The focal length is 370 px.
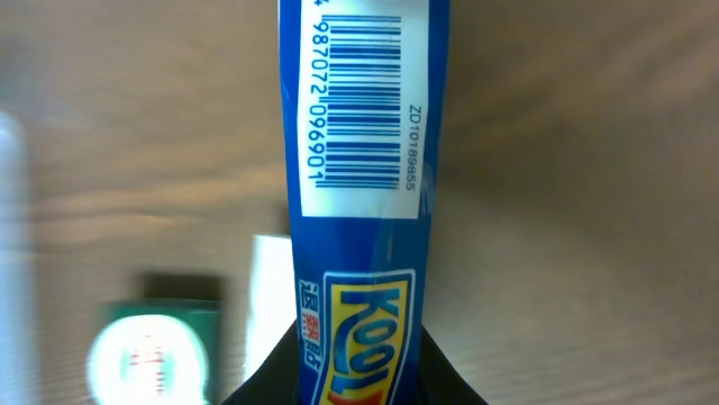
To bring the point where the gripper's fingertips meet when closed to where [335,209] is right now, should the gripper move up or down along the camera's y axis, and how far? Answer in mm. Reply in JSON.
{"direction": "up", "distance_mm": 34}

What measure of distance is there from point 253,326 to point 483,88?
0.617 ft

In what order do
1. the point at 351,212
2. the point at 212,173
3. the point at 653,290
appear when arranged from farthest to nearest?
the point at 212,173 > the point at 653,290 > the point at 351,212

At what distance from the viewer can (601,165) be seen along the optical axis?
0.617 feet

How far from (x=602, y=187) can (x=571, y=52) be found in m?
0.074

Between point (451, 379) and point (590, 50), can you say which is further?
point (590, 50)

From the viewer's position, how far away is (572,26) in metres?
0.194

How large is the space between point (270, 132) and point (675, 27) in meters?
0.224

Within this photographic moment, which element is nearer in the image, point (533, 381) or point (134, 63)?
point (533, 381)

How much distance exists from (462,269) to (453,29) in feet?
0.437

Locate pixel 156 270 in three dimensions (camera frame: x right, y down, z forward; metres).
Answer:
(-0.123, 0.043, 0.224)

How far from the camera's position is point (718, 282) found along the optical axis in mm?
177

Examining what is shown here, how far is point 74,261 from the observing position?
0.233 metres

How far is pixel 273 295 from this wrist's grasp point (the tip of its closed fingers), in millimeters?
128

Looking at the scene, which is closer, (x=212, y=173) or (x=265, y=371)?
(x=265, y=371)

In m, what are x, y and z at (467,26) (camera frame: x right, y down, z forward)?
(0.063, -0.098, 0.203)

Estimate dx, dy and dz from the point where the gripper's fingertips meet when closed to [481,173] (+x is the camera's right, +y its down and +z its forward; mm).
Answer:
(68, -49, 102)

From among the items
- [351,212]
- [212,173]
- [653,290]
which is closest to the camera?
[351,212]

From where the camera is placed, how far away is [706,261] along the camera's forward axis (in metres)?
0.178

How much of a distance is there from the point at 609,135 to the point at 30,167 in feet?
1.165

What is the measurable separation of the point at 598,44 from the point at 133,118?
0.277 metres

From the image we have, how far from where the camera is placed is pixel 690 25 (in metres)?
0.186

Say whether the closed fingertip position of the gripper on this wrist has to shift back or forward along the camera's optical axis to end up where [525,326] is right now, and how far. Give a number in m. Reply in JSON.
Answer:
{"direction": "forward", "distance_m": 0.094}

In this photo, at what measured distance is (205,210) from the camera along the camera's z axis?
0.726 ft

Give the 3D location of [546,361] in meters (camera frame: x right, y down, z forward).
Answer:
(0.098, 0.083, 0.187)

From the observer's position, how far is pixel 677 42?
0.186 meters

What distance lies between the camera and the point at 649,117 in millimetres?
186
